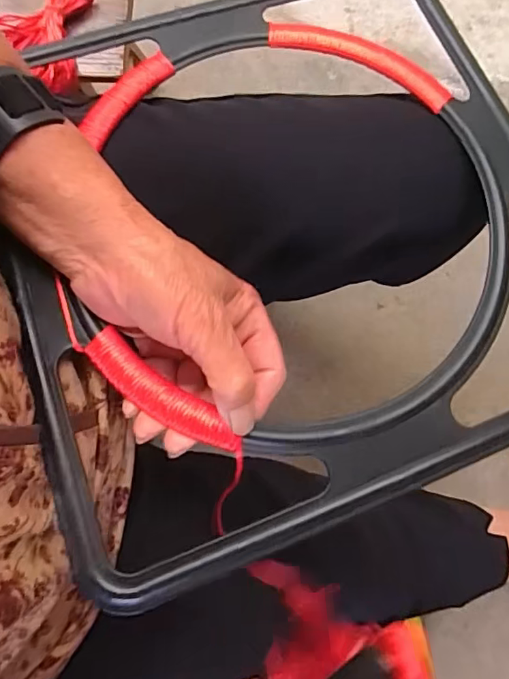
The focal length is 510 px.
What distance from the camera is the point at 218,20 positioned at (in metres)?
0.328

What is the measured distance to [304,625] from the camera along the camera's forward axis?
361 millimetres

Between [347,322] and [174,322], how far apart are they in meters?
0.572

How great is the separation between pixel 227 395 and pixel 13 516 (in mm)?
106

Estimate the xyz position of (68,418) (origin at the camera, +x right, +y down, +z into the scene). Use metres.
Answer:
(-0.095, 0.038, 0.276)

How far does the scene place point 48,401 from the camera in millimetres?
274

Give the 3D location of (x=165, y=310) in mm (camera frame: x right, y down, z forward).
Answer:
(-41, -15, 240)

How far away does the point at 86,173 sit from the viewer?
0.244m

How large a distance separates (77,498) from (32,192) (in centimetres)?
14.8

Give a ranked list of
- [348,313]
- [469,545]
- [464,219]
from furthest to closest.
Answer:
[348,313], [469,545], [464,219]

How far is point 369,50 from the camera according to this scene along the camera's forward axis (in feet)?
1.052

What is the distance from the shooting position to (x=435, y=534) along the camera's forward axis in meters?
0.574

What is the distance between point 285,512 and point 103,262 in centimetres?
15.1

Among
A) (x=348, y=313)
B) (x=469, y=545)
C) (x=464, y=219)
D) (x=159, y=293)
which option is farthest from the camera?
(x=348, y=313)

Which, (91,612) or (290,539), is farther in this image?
(91,612)

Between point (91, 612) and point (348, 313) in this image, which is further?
point (348, 313)

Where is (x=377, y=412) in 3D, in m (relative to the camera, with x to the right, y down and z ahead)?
(0.065, 0.036, 0.277)

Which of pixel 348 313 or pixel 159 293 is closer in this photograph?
pixel 159 293

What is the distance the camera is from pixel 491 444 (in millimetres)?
277

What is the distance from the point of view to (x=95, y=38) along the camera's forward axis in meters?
0.318

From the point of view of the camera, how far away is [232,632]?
1.213 feet

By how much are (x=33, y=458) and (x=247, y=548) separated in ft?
0.356

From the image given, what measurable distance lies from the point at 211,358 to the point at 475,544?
1.617ft
